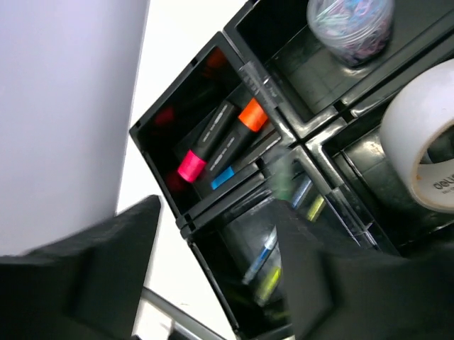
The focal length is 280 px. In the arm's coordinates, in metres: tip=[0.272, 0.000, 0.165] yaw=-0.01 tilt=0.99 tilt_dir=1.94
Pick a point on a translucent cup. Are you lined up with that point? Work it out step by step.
Translucent cup: at (351, 25)
Going straight down, the gripper lands at: (294, 190)
Gap right in the picture ≈ 0.058 m
Gap up in the picture ≈ 0.131 m
Picture right, in the arm's axes = (cos(yaw), sin(yaw)) = (cos(-0.01), sin(-0.01)) = (1.000, -0.010)
Picture up, in the arm's axes = (-sin(yaw), cos(yaw)) = (0.010, 1.000)
Move = gap right * picture right + gap up * picture up = 0.058 * (1.000, -0.010) + 0.131 * (0.010, 1.000) = (0.059, 0.130) m
New position = tip + move = (0.272, 0.000) + (0.059, 0.130) = (0.331, 0.130) m
Distance to move = sqrt(0.059^2 + 0.130^2) = 0.143 m
Lined up (within 0.02 m)? 0.143 >= 0.02, so no
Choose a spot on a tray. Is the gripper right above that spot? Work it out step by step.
Tray: at (152, 166)
Going straight down, the gripper lands at: (294, 190)
Gap right in the picture ≈ -0.158 m
Gap up in the picture ≈ 0.023 m
Picture right, in the arm's axes = (cos(yaw), sin(yaw)) = (cos(-0.01), sin(-0.01)) = (1.000, -0.010)
Picture up, in the arm's axes = (-sin(yaw), cos(yaw)) = (0.010, 1.000)
Move = gap right * picture right + gap up * picture up = -0.158 * (1.000, -0.010) + 0.023 * (0.010, 1.000) = (-0.158, 0.025) m
New position = tip + move = (0.272, 0.000) + (-0.158, 0.025) = (0.114, 0.025) m
Distance to move = sqrt((-0.158)^2 + 0.025^2) = 0.160 m
Lined up (within 0.02 m)? 0.160 >= 0.02, so no
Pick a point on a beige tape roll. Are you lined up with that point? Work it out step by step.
Beige tape roll: at (418, 141)
Going straight down, the gripper lands at: (294, 190)
Gap right in the picture ≈ 0.096 m
Gap up in the picture ≈ 0.034 m
Picture right, in the arm's axes = (cos(yaw), sin(yaw)) = (cos(-0.01), sin(-0.01)) = (1.000, -0.010)
Picture up, in the arm's axes = (-sin(yaw), cos(yaw)) = (0.010, 1.000)
Move = gap right * picture right + gap up * picture up = 0.096 * (1.000, -0.010) + 0.034 * (0.010, 1.000) = (0.096, 0.033) m
New position = tip + move = (0.272, 0.000) + (0.096, 0.033) = (0.368, 0.033) m
Distance to move = sqrt(0.096^2 + 0.033^2) = 0.102 m
Lined up (within 0.02 m)? 0.102 >= 0.02, so no
